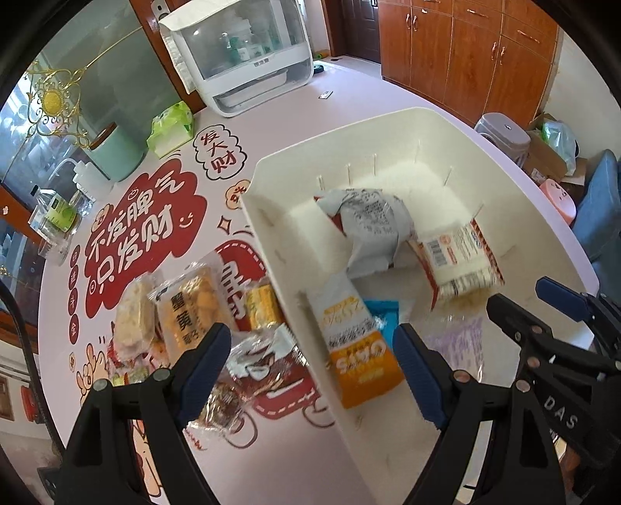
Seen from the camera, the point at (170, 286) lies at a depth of 226 millimeters.
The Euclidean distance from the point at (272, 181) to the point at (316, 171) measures 50 millimeters.
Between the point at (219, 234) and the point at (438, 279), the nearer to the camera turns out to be the point at (438, 279).
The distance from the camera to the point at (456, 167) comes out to 228 millimeters.
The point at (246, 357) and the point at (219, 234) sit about 168 millimeters from each other.
